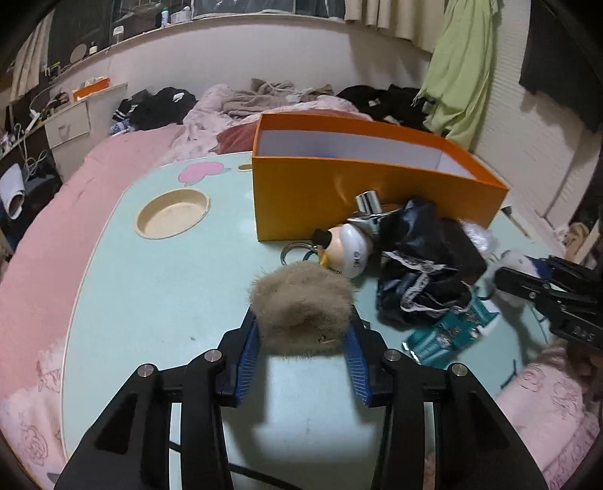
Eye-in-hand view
Could you estimate how far the point at (x=374, y=367) is from the camera?
[a] 0.037 meters [b] 0.066 meters
b
Assess if the point at (x=304, y=198) is at a larger distance from the camera than the point at (x=239, y=441).
[a] Yes [b] No
a
how far away is the point at (x=277, y=60) from the camera in this shot
[a] 0.885 meters [b] 1.942 meters
a
For my depth test, please say which of the point at (x=120, y=220) and the point at (x=210, y=300) is the farther object.
[a] the point at (x=210, y=300) [b] the point at (x=120, y=220)
b
